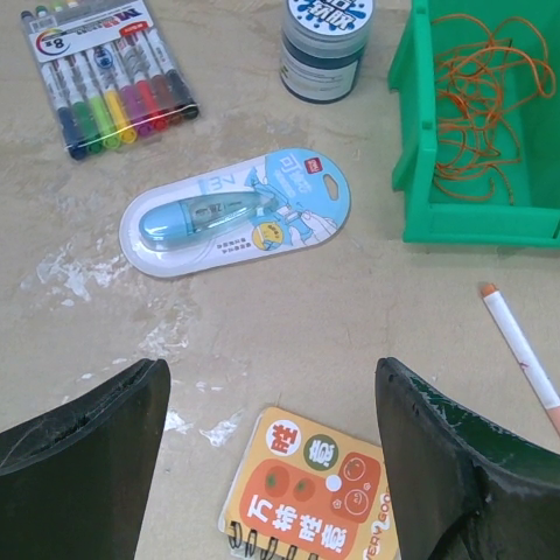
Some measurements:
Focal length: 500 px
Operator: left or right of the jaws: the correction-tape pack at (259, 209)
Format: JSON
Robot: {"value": "left"}
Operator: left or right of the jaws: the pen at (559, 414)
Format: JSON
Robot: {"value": "right"}
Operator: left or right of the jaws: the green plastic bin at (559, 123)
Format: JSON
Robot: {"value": "right"}
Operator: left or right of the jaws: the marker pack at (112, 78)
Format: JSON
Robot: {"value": "left"}
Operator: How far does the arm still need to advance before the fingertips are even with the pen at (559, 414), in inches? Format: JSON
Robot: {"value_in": 3.1}
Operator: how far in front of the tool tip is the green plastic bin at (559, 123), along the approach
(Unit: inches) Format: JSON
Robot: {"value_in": 9.4}
